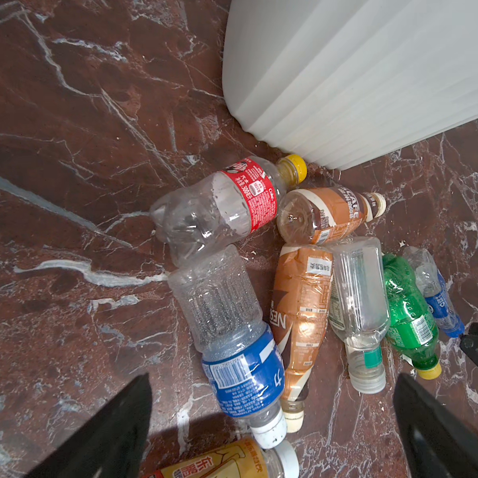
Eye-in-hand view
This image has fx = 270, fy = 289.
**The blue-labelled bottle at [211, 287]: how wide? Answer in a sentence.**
Measured across, the blue-labelled bottle at [211, 287] comes to 6.0 cm.

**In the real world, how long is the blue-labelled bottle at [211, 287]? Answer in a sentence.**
Lengthwise, the blue-labelled bottle at [211, 287] comes in at around 16.0 cm.

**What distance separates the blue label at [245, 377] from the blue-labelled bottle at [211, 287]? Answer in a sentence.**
The distance of the blue label at [245, 377] from the blue-labelled bottle at [211, 287] is about 6.9 cm.

